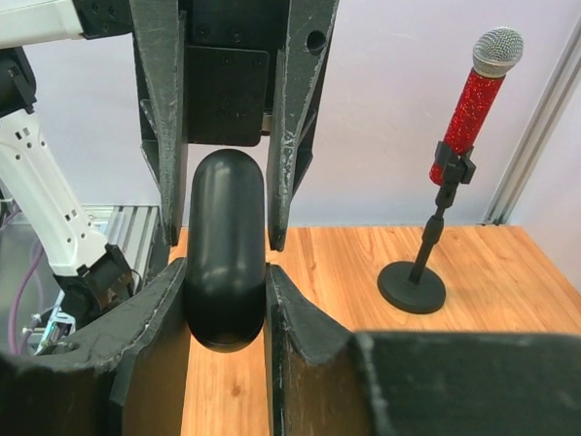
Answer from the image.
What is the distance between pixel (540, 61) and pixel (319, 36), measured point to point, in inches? 29.6
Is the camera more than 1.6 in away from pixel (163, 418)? yes
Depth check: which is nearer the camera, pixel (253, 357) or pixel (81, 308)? pixel (81, 308)
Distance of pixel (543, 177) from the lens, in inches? 33.4
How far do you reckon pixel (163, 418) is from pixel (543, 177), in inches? 36.2
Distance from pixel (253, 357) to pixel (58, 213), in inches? 12.8
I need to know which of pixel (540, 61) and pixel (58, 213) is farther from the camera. pixel (540, 61)
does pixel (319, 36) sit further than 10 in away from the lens no
